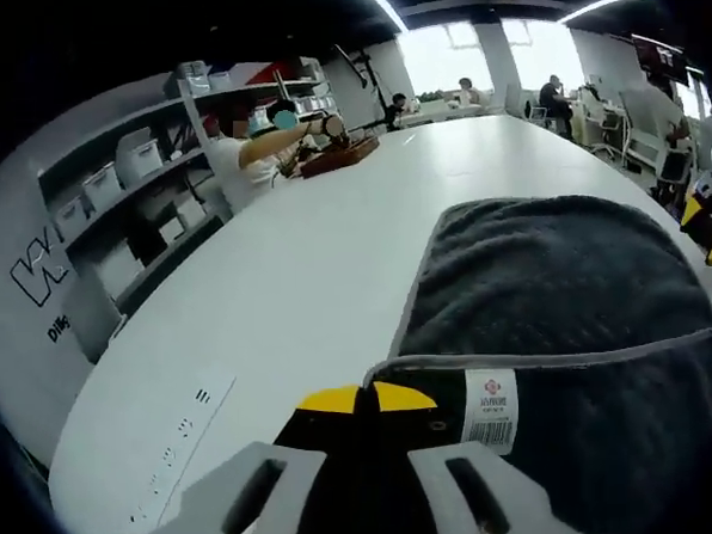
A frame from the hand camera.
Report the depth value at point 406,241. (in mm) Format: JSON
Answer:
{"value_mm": 317}
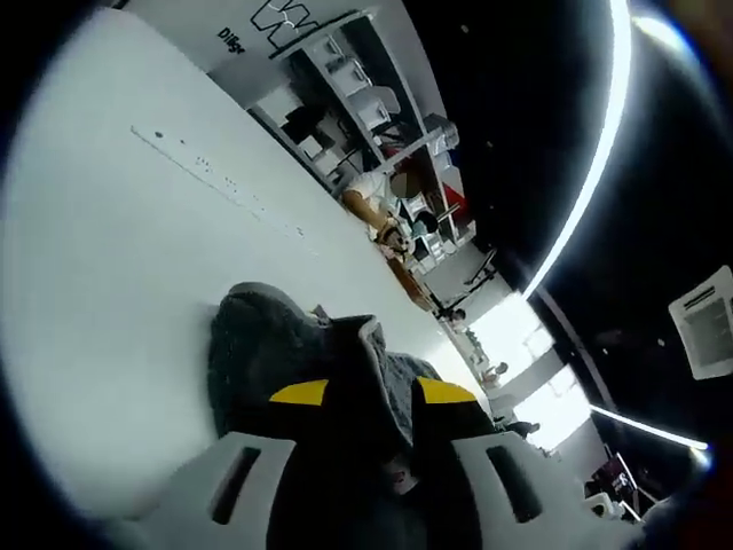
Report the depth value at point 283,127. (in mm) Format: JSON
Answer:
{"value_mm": 2022}
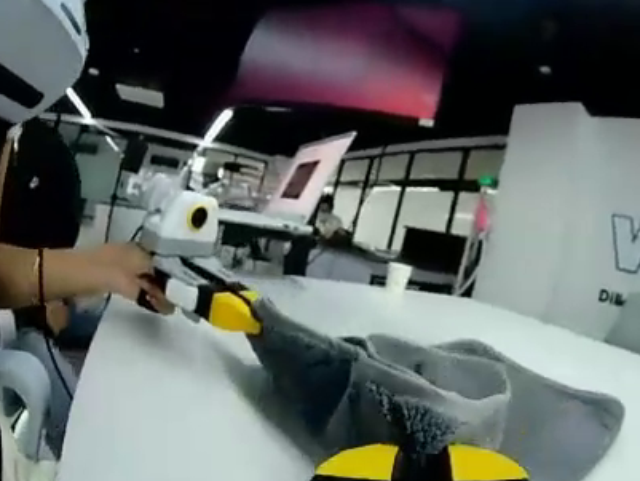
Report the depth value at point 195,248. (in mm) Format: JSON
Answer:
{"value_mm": 361}
